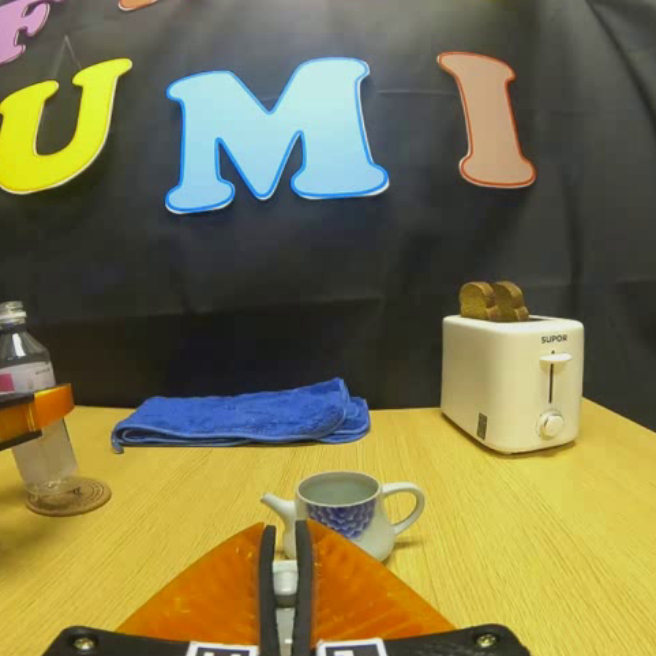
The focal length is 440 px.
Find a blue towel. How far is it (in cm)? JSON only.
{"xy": [299, 413], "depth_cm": 58.4}
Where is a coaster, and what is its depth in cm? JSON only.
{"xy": [87, 495], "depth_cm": 38.1}
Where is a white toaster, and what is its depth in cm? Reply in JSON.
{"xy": [512, 363], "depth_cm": 41.9}
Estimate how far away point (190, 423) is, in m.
0.57
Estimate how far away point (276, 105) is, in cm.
62.9
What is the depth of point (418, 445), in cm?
51.5
